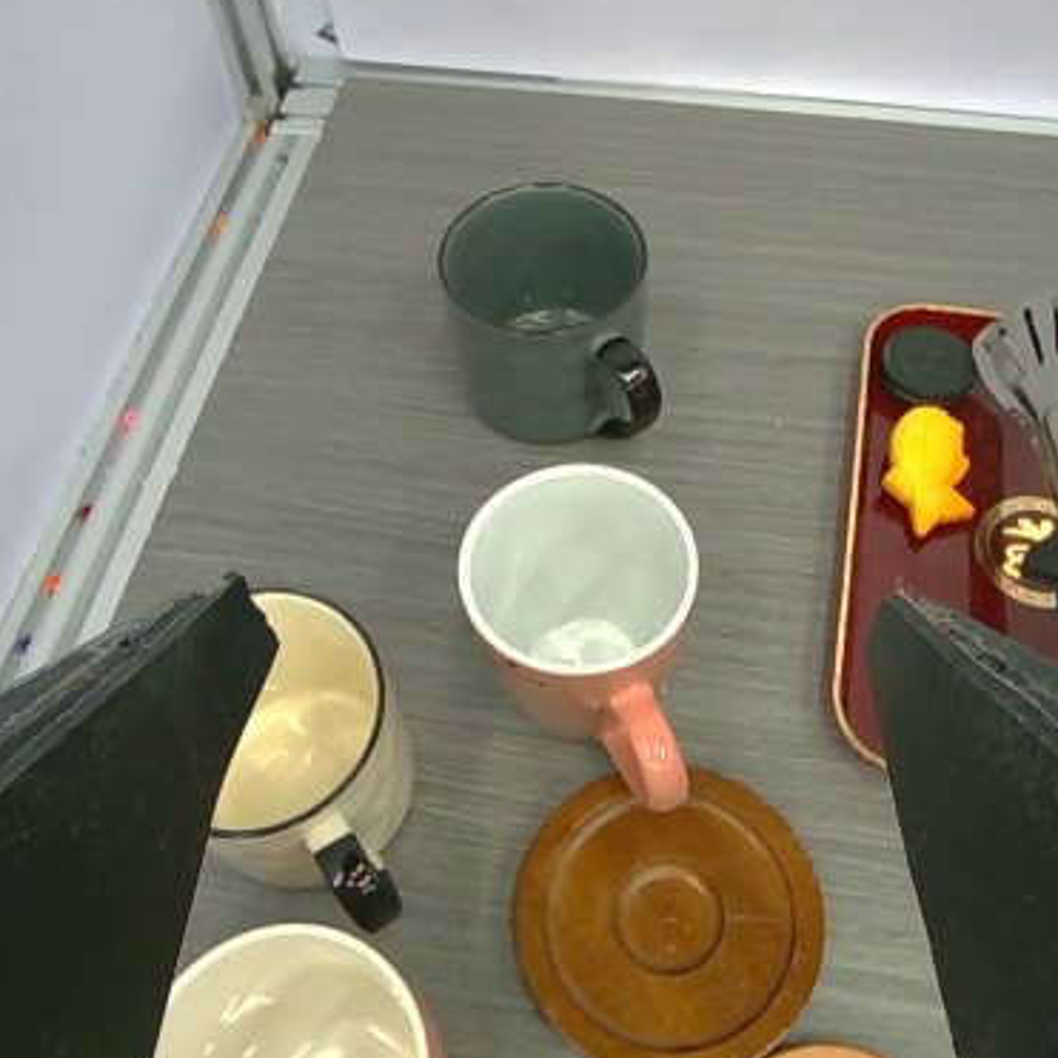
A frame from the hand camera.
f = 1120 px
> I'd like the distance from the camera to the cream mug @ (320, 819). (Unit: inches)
around 14.0 in
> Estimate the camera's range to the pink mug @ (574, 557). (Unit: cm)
around 43.4 cm
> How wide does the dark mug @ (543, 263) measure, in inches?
around 3.1 in
